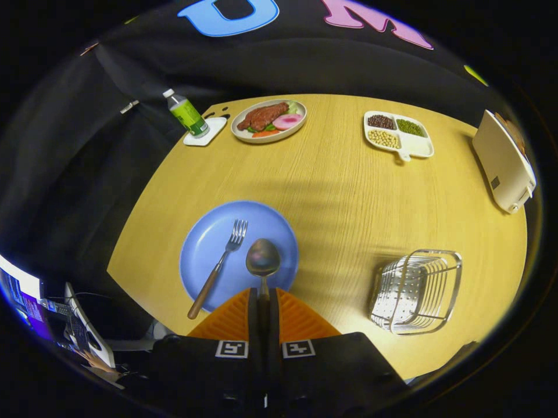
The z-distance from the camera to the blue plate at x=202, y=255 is 29.9 centimetres.
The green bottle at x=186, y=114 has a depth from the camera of 42.8 centimetres.
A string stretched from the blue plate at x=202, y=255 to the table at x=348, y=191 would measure 27.7 centimetres.
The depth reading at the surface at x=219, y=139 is 48.1 centimetres.
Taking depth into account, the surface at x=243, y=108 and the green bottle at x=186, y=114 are 21.3 centimetres apart.
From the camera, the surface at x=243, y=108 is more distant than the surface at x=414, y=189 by 29.5 centimetres.
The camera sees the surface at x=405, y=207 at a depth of 26.2 centimetres.
